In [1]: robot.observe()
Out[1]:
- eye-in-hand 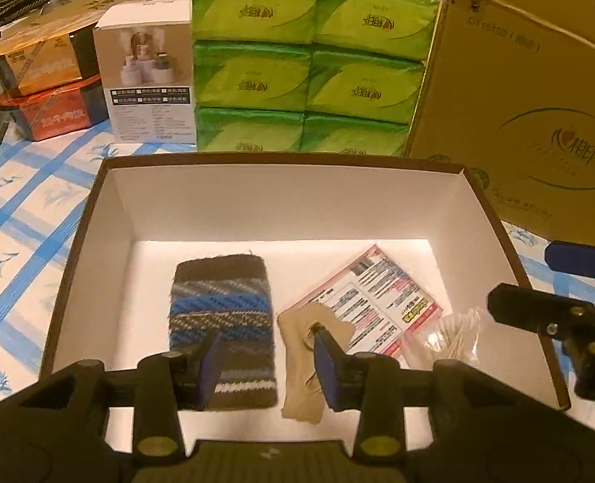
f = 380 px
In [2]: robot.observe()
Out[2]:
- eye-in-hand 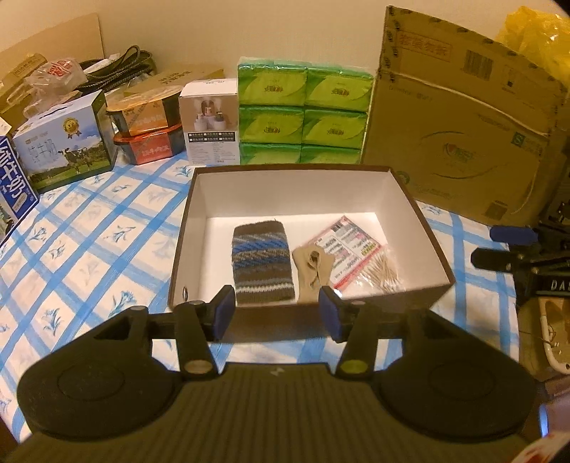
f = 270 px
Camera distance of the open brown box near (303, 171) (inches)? 17.0
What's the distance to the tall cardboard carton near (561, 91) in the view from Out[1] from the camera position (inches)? 12.2
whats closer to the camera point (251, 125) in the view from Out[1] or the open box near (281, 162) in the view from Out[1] open box near (281, 162) in the view from Out[1]
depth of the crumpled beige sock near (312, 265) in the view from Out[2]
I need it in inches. 15.8
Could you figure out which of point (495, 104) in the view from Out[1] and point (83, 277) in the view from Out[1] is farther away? point (495, 104) in the view from Out[1]
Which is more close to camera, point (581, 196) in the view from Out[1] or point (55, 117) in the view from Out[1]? point (581, 196) in the view from Out[1]
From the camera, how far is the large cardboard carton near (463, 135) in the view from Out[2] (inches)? 15.7
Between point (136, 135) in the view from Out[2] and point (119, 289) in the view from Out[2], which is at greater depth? point (136, 135) in the view from Out[2]
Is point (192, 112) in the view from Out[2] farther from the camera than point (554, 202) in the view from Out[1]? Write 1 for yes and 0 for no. 1
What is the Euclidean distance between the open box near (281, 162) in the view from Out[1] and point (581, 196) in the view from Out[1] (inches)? 15.1
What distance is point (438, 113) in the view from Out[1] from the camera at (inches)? 16.0
